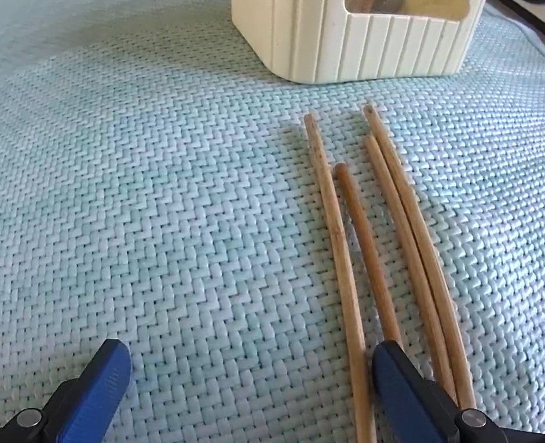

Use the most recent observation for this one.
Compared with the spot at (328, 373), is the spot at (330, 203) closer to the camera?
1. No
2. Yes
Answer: 1.
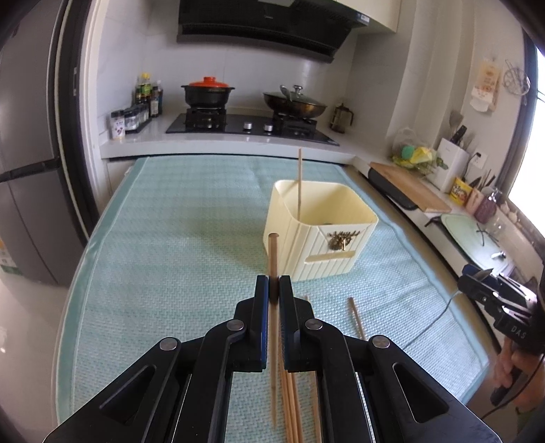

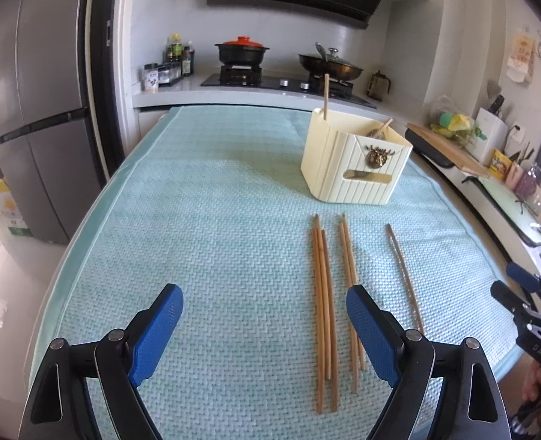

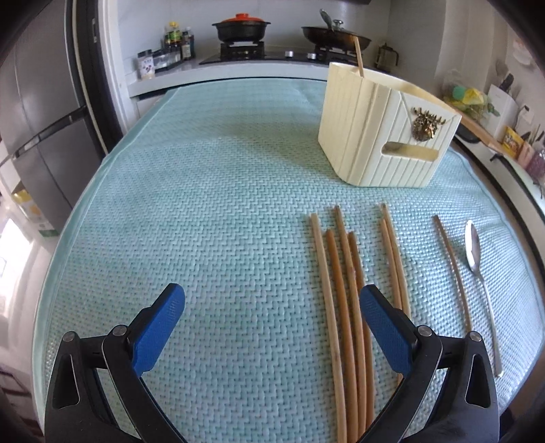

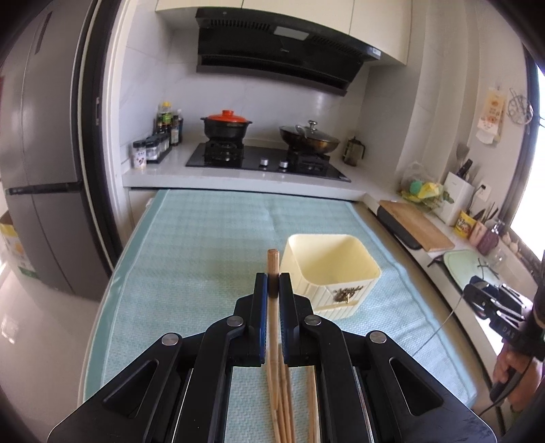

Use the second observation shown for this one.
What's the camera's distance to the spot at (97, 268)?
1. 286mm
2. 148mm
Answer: 1.
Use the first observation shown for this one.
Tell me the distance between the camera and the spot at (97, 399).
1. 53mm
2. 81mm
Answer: 2.
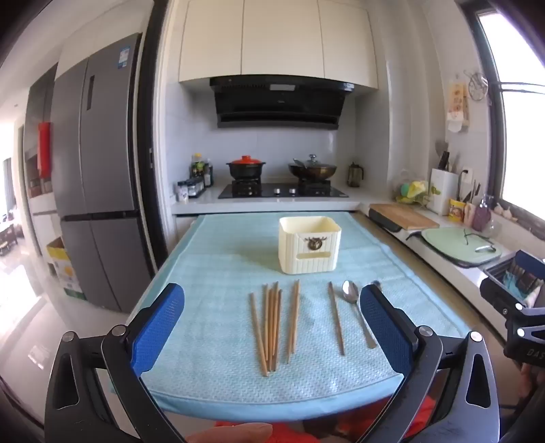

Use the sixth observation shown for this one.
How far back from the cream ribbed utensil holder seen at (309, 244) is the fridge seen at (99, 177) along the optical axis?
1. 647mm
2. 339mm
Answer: 2.
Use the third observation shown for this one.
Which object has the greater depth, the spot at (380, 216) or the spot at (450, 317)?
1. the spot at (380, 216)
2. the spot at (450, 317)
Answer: 1.
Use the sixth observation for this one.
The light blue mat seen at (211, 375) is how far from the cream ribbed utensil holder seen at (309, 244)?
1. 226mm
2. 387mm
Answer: 2.
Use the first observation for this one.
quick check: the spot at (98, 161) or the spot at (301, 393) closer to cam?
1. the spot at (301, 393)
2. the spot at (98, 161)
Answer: 1.
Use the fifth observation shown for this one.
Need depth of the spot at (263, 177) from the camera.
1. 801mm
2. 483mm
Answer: 1.
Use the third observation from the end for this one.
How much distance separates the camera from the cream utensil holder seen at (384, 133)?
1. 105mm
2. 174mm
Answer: 2.
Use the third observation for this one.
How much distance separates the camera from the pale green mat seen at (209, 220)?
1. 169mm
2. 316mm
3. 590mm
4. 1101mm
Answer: 2.
